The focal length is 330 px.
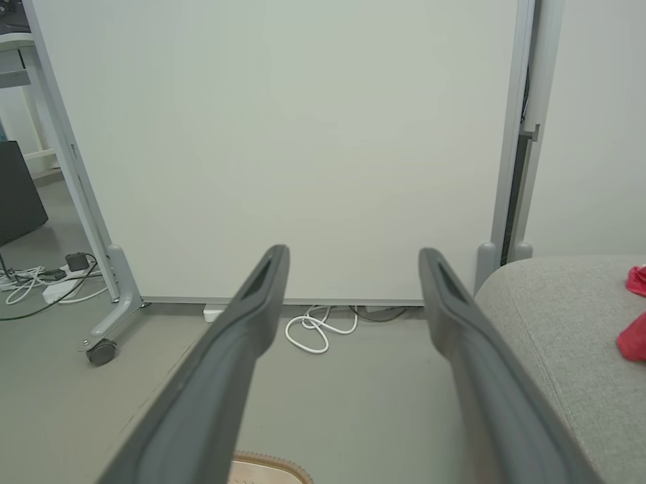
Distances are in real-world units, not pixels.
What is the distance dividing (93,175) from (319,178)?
56.6 centimetres

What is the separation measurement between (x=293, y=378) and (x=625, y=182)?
2.743ft

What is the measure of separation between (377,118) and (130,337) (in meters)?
0.88

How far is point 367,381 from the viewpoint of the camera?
72.2 cm

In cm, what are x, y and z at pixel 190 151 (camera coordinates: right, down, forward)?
(-29.9, -20.5, 77.5)

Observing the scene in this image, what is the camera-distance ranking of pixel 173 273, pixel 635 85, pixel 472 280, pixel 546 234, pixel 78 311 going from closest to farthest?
pixel 635 85 → pixel 546 234 → pixel 472 280 → pixel 173 273 → pixel 78 311

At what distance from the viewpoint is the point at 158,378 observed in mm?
801

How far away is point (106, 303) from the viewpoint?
113.7 centimetres

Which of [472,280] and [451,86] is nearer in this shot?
[451,86]

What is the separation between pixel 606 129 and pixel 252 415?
914 millimetres

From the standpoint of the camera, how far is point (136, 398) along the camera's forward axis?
75.9cm

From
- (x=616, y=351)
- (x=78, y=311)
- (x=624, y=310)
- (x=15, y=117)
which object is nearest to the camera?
(x=616, y=351)

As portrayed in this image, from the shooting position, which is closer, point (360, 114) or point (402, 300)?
point (360, 114)

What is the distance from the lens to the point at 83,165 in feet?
2.77

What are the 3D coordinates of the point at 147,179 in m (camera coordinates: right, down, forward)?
(-0.418, -0.151, 0.828)

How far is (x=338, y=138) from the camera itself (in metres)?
0.70

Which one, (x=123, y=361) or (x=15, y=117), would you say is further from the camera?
(x=15, y=117)

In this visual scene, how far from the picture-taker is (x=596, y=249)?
68.9cm

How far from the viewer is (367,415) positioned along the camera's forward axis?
649mm

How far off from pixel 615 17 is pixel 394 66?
0.40 metres

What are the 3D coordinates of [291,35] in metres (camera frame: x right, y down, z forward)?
(-0.060, -0.395, 0.629)

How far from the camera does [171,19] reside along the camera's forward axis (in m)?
0.66

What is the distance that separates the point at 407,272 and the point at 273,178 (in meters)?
0.39
